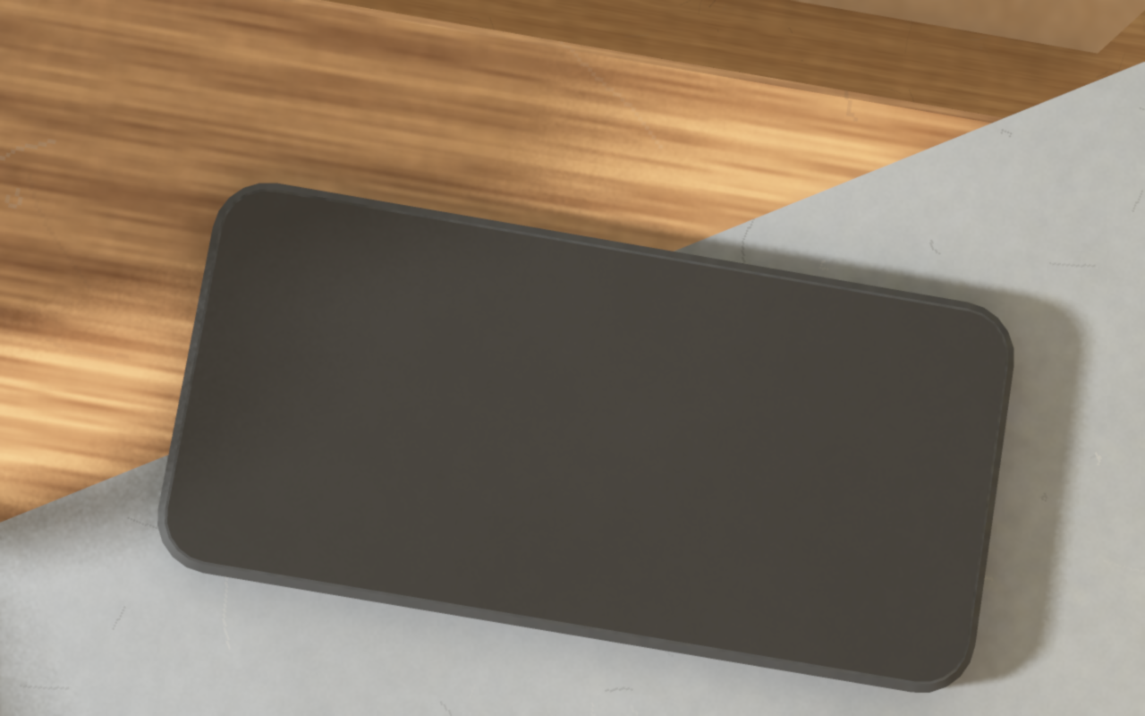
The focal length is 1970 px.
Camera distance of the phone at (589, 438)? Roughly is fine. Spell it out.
thirty-five centimetres
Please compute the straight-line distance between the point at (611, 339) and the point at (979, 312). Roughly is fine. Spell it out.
seven centimetres
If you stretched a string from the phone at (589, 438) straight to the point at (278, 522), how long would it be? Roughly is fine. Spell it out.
six centimetres
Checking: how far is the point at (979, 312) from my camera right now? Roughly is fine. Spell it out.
thirty-six centimetres
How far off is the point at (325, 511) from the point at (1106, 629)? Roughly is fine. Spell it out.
fourteen centimetres
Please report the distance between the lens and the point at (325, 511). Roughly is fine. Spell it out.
thirty-five centimetres
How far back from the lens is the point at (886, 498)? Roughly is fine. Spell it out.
thirty-six centimetres
